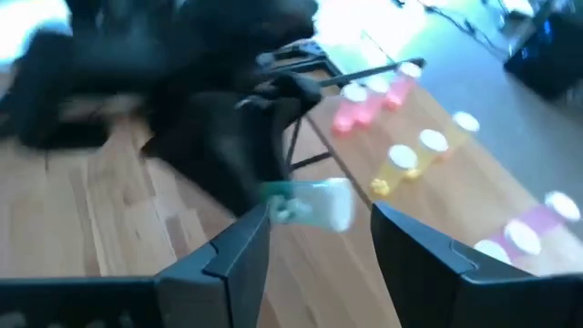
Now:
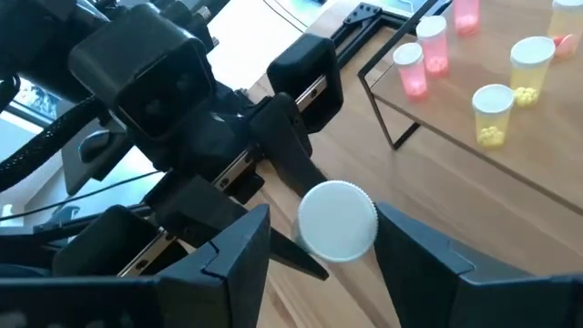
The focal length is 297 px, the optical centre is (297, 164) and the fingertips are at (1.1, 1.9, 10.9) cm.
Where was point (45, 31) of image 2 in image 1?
out of view
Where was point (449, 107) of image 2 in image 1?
[357, 153]
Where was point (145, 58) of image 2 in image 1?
out of view
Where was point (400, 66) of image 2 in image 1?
[346, 99]
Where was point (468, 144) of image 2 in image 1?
[361, 185]
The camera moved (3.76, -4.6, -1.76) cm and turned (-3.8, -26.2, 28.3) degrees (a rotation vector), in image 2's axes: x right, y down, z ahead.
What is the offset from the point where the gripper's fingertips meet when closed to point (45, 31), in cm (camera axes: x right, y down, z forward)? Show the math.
In image 1: out of view, so can't triangulate
Estimated depth ≈ 14.5 cm
Right of the camera ≈ -12.5 cm
Down from the camera ≈ -6.6 cm
From the fingertips = (right, down, depth) − fingertips = (-12.5, -6.6, 14.5) − (1.1, 1.9, 10.9) = (-13.6, -8.5, 3.6) cm
Would closing now pinch that exact spot? no
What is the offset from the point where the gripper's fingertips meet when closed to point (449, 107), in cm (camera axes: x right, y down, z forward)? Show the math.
In image 1: (357, 153)
Lens distortion: small
Corrected for the turn = (357, 153) rotated by (3.8, 26.2, -28.3) degrees = (498, 57)
Parallax in y = 57 − 107 = -50 px
Pixels from centre = 57 − 164 = -107 px
Depth = (focal length × move down − pixels from centre × move ahead) / parallax = (297 × (-4.6) − (-107) × (-1.76)) / (-50) = (-1366.2 − 188.32) / (-50) = -1554.52 / (-50) = 31.1 cm
Right of the camera = (x − centre x) × depth / focal length = (449 − 297) × 31.1 / 297 = 15.9 cm
Down from the camera = (y − centre y) × depth / focal length = (107 − 164) × 31.1 / 297 = -6.0 cm
From the fingertips = (right, down, depth) − fingertips = (15.9, -6.0, 31.1) − (1.1, 1.9, 10.9) = (14.8, -7.9, 20.2) cm
Would closing now pinch that exact spot? no
